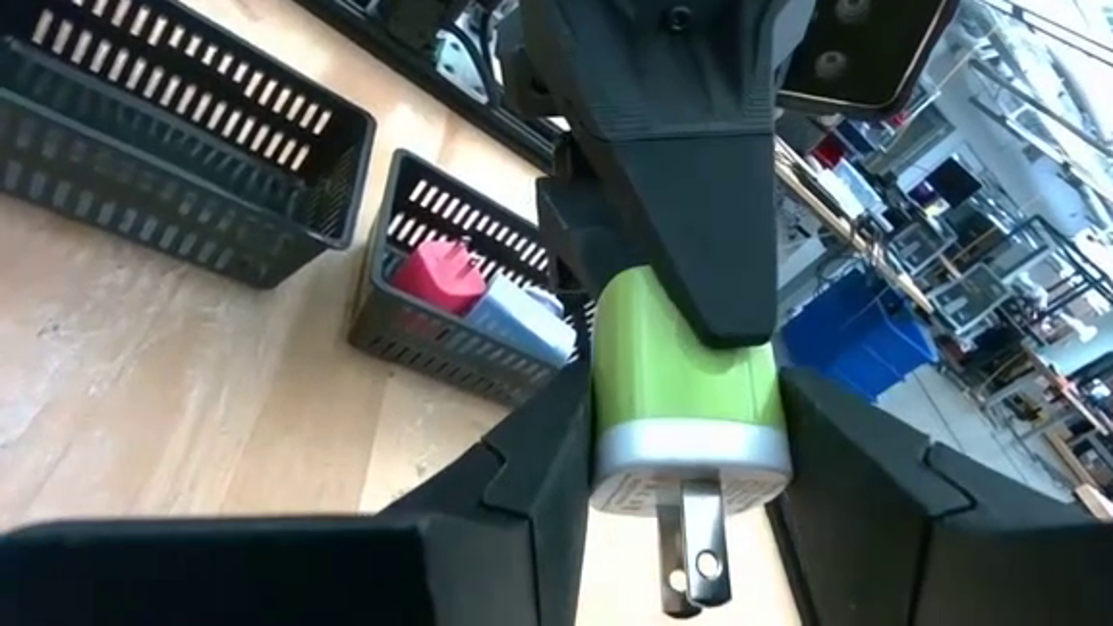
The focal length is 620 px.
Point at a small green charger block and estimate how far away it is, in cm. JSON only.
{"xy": [684, 395], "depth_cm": 8.7}
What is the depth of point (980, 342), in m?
4.919
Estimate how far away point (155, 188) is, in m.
0.221
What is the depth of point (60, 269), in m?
0.217
